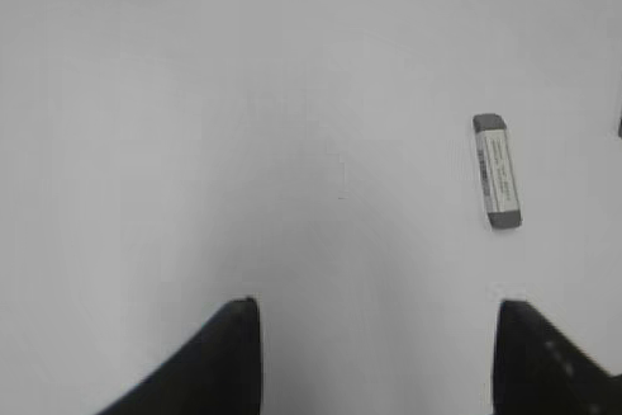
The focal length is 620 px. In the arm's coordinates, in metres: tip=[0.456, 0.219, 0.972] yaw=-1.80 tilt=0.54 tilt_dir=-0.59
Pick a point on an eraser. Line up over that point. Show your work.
Eraser: pixel (497, 174)
Going straight down, the gripper lands at: (288, 300)
Offset right in the image ~ 0.112 m
Offset up in the image ~ 0.067 m
Image right, in the arm's axes = (cos(yaw), sin(yaw)) = (cos(-1.80), sin(-1.80)) = (-0.227, -0.974)
Image up, in the arm's axes = (-sin(yaw), cos(yaw)) = (0.974, -0.227)
Move = offset right * image right + offset up * image up = 0.112 * (-0.227, -0.974) + 0.067 * (0.974, -0.227) = (0.040, -0.124) m
Goal = tip + move = (0.456, 0.219) + (0.040, -0.124) = (0.496, 0.095) m
Distance to move = sqrt(0.040**2 + (-0.124)**2) = 0.130 m
Lined up before moving (within 0.02 m)? 0.130 >= 0.02, so no
